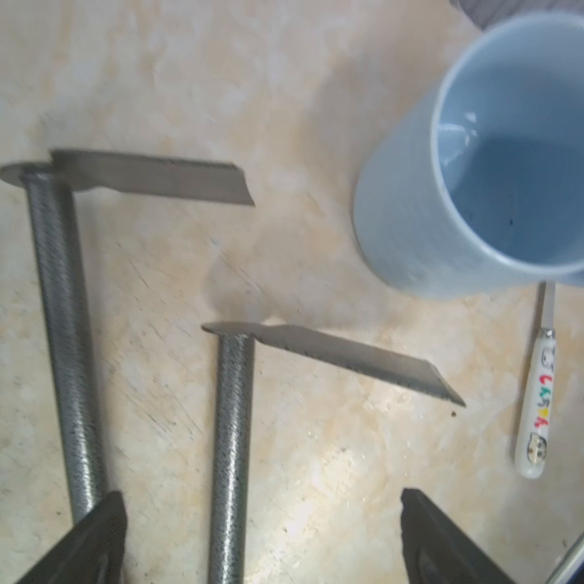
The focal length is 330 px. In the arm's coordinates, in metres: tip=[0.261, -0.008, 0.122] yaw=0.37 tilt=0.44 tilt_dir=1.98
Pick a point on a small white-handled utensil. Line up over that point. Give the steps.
Small white-handled utensil: pixel (536, 405)
Spot straight below the gripper: (271, 390)
Gap right in the image ≈ 0.161 m
Gap up in the image ≈ -0.006 m
Image right, in the arm's axes = (cos(yaw), sin(yaw)) = (cos(0.37), sin(0.37)) = (0.932, 0.362)
Image up, in the arm's axes = (-sin(yaw), cos(yaw)) = (-0.362, 0.932)
Move = gap right × image right + gap up × image up = 0.161 × (0.932, 0.362) + (-0.006) × (-0.362, 0.932) = (0.152, 0.053) m
Goal = tip + move = (0.261, -0.008) + (0.152, 0.053) = (0.413, 0.045) m
Length of the move = √(0.152² + 0.053²) = 0.161 m
Lined up to begin with (within 0.02 m)? 0.161 ≥ 0.02, so no
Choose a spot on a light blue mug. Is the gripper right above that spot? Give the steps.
Light blue mug: pixel (538, 177)
Spot straight below the gripper: (271, 390)
Gap right in the image ≈ 0.138 m
Gap up in the image ≈ 0.113 m
Image right, in the arm's axes = (cos(yaw), sin(yaw)) = (cos(0.37), sin(0.37)) = (0.932, 0.362)
Image up, in the arm's axes = (-sin(yaw), cos(yaw)) = (-0.362, 0.932)
Move = gap right × image right + gap up × image up = 0.138 × (0.932, 0.362) + 0.113 × (-0.362, 0.932) = (0.088, 0.155) m
Goal = tip + move = (0.261, -0.008) + (0.088, 0.155) = (0.349, 0.147) m
Length of the move = √(0.088² + 0.155²) = 0.178 m
Lined up (within 0.02 m)? 0.178 ≥ 0.02, so no
